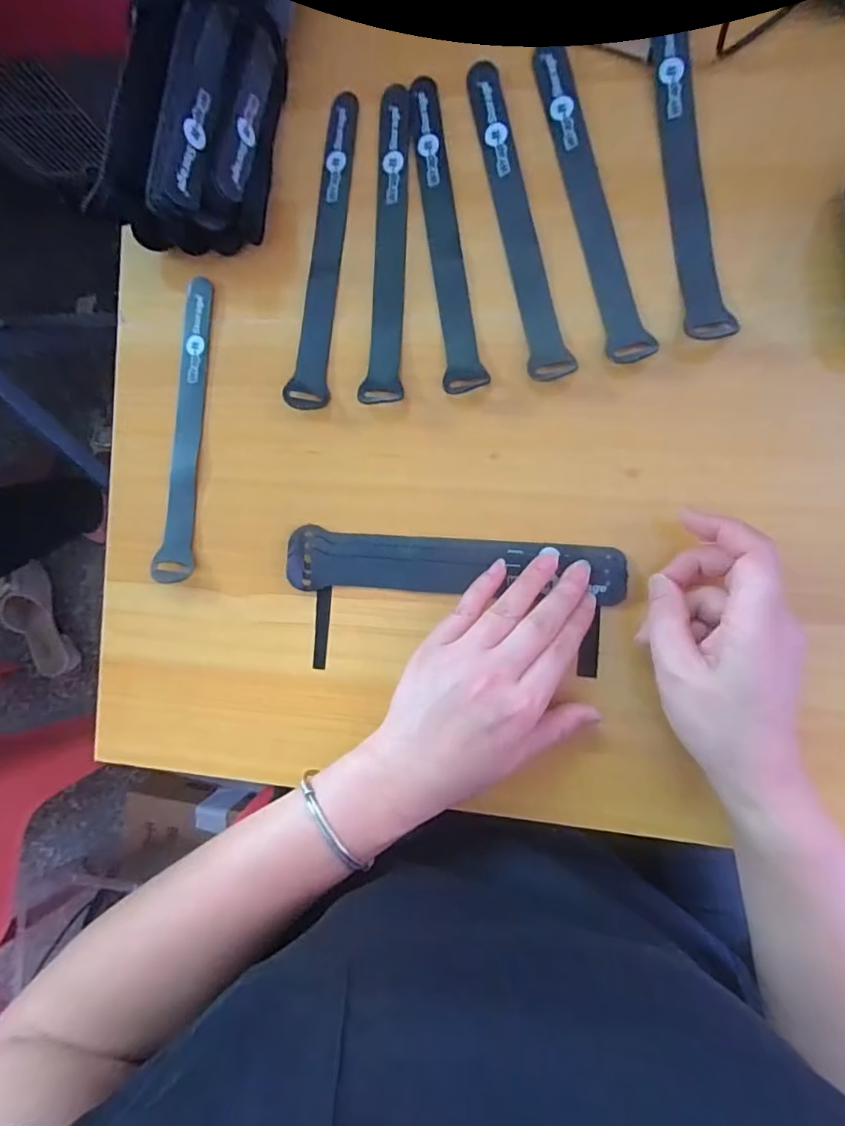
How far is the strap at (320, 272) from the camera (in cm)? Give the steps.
Opposite edges: (336, 97), (304, 410)
Real span ≈ 20.2 cm
Apparent span = √((336 - 304)² + (410 - 97)²) = 315 px
Focal length ≈ 520 px
Depth = focal length · real span / apparent span = 520 · 20.2 / 315 = 33.3 cm
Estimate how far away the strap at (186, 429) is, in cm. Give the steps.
Opposite edges: (192, 279), (171, 583)
Real span ≈ 20.0 cm
Apparent span = √((192 - 171)² + (583 - 279)²) = 305 px
Depth = focal length · real span / apparent span = 520 · 20.0 / 305 = 34.1 cm
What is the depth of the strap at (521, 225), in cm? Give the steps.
Opposite edges: (471, 67), (556, 379)
Real span ≈ 19.6 cm
Apparent span = √((556 - 471)² + (379 - 67)²) = 323 px
Depth = focal length · real span / apparent span = 520 · 19.6 / 323 = 31.6 cm
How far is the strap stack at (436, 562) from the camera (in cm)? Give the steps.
Opposite edges: (285, 557), (629, 575)
Real span ≈ 20.7 cm
Apparent span = √((629 - 285)² + (575 - 557)²) = 344 px
Depth = focal length · real span / apparent span = 520 · 20.7 / 344 = 31.3 cm
